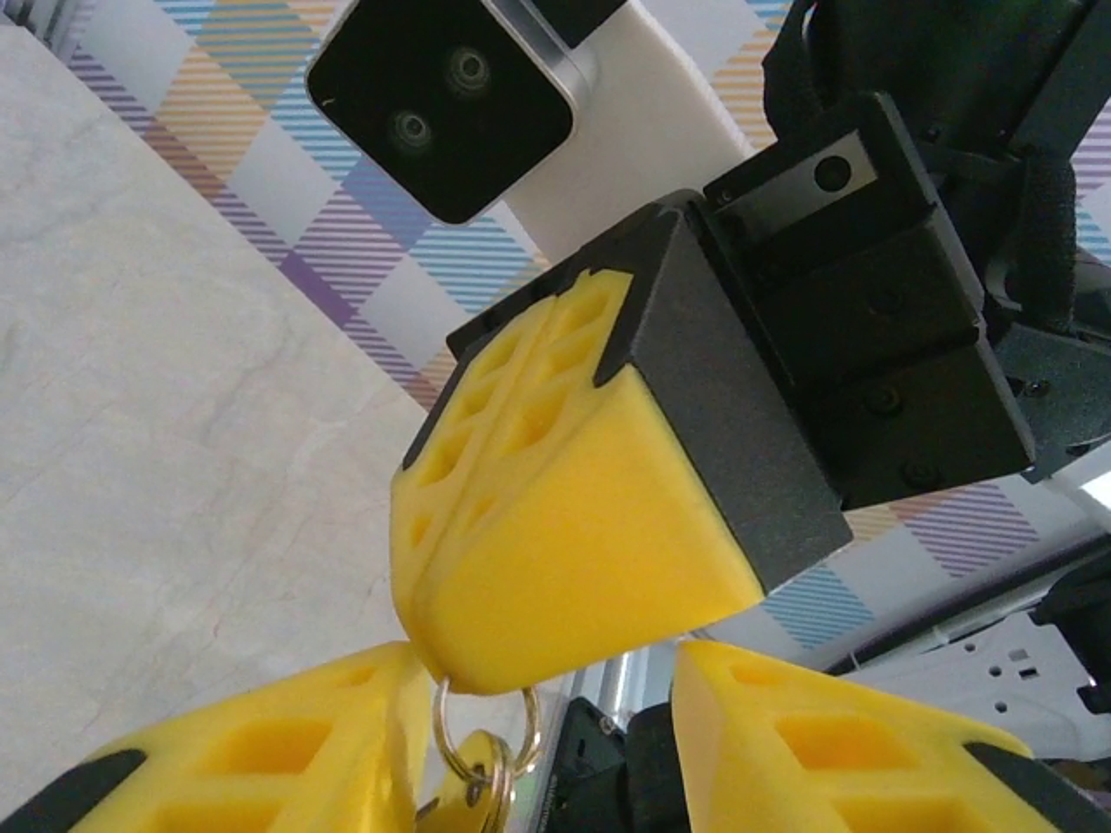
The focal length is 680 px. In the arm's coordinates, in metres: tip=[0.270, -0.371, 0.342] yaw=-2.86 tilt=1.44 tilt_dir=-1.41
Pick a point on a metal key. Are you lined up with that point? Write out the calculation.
Metal key: pixel (476, 806)
Going straight down, the gripper lands at: (551, 676)
Offset right in the image ~ -0.008 m
Offset up in the image ~ -0.017 m
Image right, in the arm's axes = (cos(yaw), sin(yaw)) = (cos(-2.86), sin(-2.86)) = (-0.961, -0.278)
Image up, in the arm's axes = (-sin(yaw), cos(yaw)) = (0.278, -0.961)
Move = offset right * image right + offset up * image up = -0.008 * (-0.961, -0.278) + (-0.017) * (0.278, -0.961) = (0.003, 0.019) m
New position = tip + move = (0.270, -0.371) + (0.003, 0.019) = (0.273, -0.352) m
Length of the move = sqrt(0.003**2 + 0.019**2) = 0.019 m
Lined up (within 0.02 m)? 0.019 < 0.02, so yes
